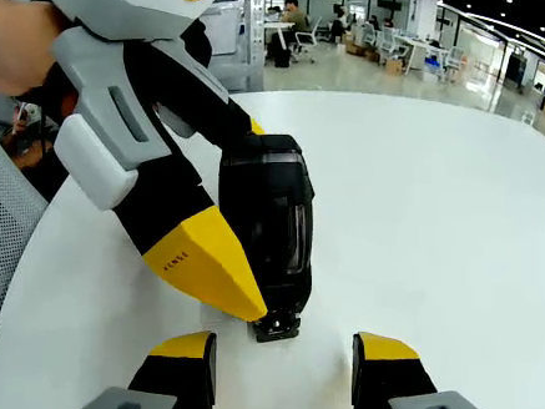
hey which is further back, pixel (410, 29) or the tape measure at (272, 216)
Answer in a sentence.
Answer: Comparing how far pixel (410, 29) and the tape measure at (272, 216) are from the camera, the farther is pixel (410, 29).
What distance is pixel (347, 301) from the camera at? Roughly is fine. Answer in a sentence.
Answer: The distance between the camera and pixel (347, 301) comes out to 6 inches.
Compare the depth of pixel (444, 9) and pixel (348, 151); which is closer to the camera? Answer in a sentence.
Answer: Weighing pixel (444, 9) against pixel (348, 151) for camera distance, the nearer is pixel (348, 151).
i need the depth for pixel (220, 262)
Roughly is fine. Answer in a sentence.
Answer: From the lens, pixel (220, 262) is about 3 inches away.
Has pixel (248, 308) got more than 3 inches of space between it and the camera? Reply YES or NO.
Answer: YES
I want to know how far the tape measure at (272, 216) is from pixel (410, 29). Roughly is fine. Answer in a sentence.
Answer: The segment joining the tape measure at (272, 216) and pixel (410, 29) has a length of 237 inches.
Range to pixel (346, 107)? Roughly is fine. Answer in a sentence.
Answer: The camera sees pixel (346, 107) at a depth of 16 inches.
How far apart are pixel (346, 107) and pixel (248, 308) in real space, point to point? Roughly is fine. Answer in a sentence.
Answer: Between pixel (346, 107) and pixel (248, 308), the distance is 16 inches.
